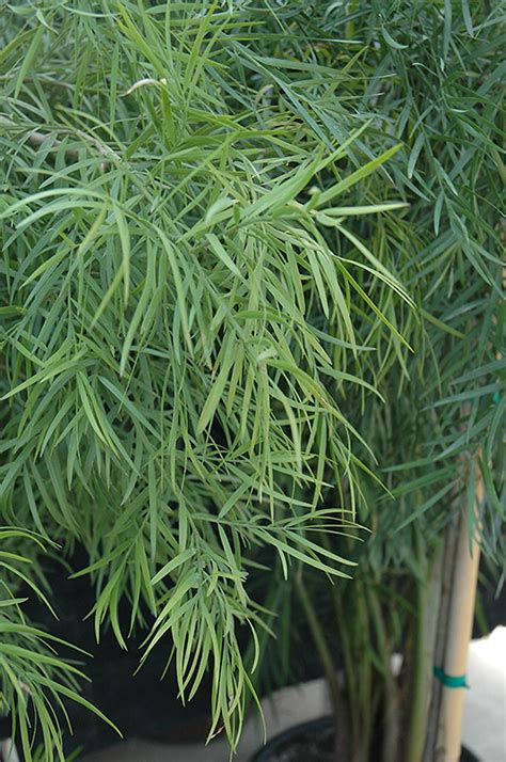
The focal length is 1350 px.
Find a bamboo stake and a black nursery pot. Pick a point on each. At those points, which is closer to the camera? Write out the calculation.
Bamboo stake: at (459, 635), depth ≈ 139.4 cm
Black nursery pot: at (311, 743), depth ≈ 161.2 cm
Depths: 139.4 < 161.2
Answer: bamboo stake
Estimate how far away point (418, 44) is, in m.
1.073
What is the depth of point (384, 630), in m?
1.486
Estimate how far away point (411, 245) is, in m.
1.154
